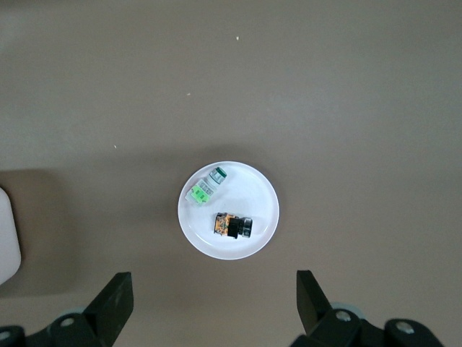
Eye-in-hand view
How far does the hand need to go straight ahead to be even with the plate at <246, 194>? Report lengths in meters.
0.353
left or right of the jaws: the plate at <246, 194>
right
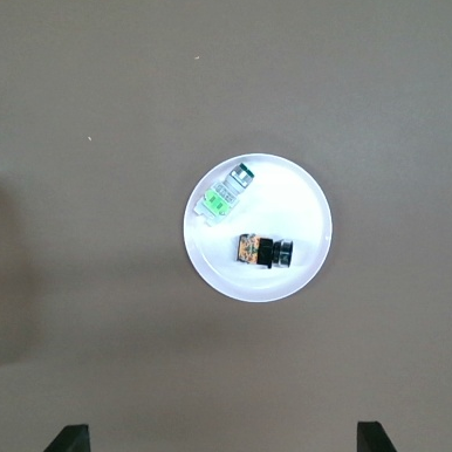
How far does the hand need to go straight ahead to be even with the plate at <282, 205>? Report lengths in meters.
0.420
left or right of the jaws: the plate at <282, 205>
right
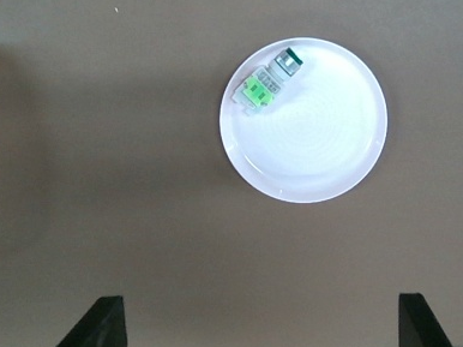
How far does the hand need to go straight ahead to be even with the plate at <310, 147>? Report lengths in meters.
0.370
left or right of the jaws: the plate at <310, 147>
right
